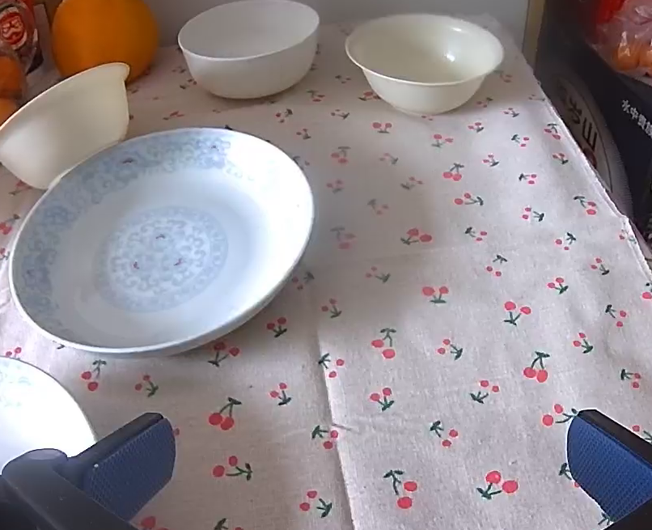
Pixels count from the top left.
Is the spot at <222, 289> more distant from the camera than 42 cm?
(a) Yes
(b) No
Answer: (b)
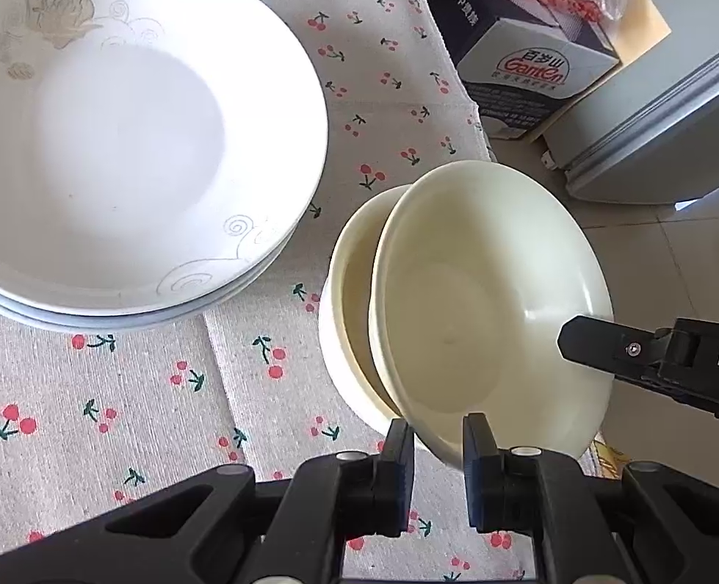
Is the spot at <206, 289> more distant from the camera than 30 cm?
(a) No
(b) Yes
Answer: (a)
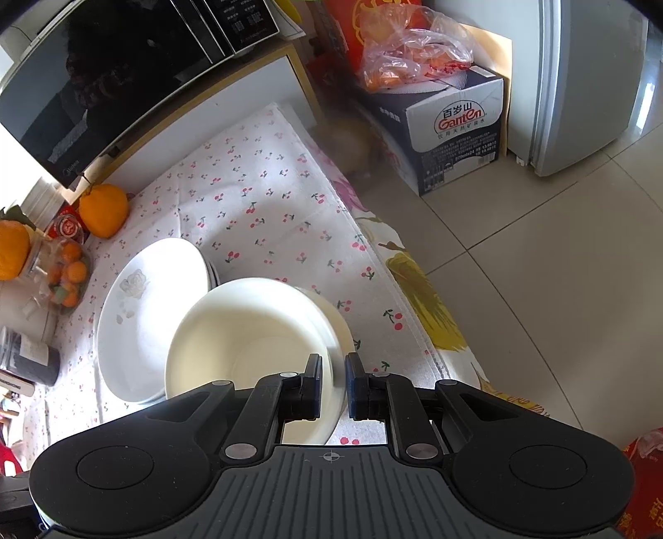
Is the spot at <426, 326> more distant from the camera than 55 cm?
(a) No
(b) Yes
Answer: (a)
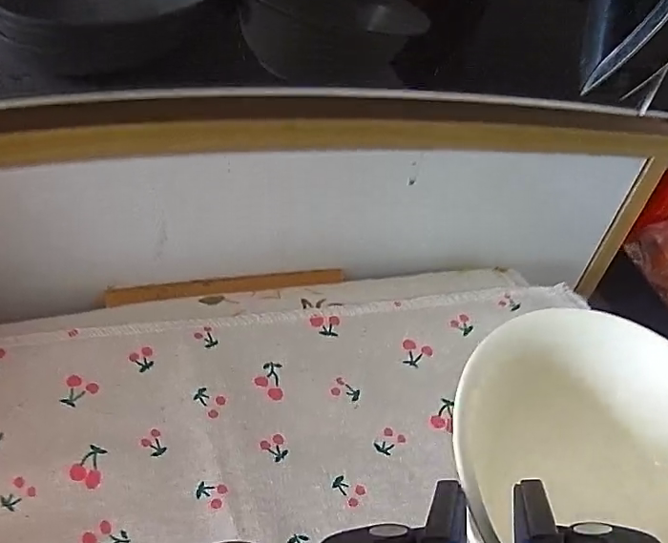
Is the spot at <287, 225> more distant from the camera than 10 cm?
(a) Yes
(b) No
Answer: (a)
